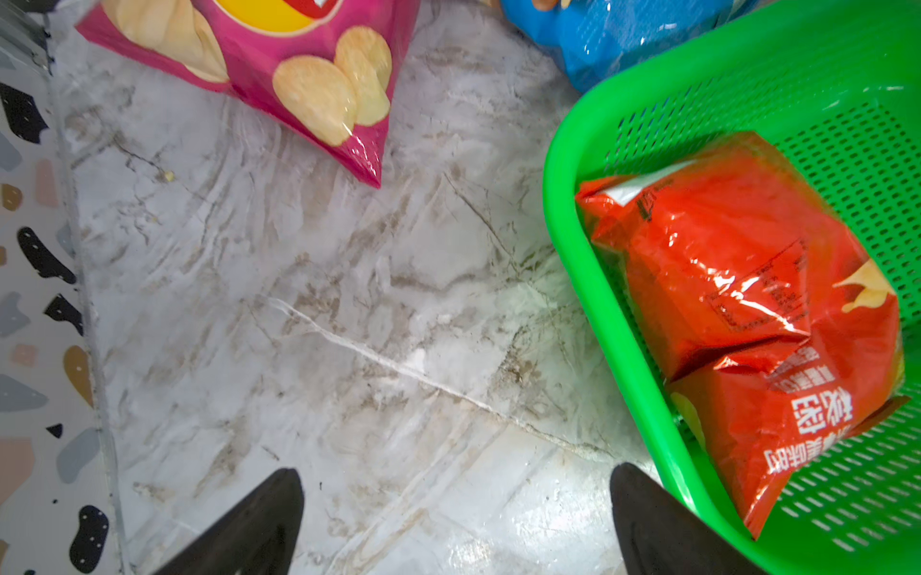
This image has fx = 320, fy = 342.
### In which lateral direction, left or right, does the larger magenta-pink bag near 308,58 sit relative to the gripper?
left

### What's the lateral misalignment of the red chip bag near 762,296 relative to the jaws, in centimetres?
right 15.2

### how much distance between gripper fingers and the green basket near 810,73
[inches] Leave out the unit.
12.7

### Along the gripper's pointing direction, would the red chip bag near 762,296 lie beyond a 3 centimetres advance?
yes

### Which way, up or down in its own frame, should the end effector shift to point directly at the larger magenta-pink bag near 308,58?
up

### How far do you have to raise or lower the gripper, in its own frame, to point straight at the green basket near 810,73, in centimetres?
up 11.7

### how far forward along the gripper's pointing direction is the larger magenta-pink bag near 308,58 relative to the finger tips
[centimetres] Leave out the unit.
19.3

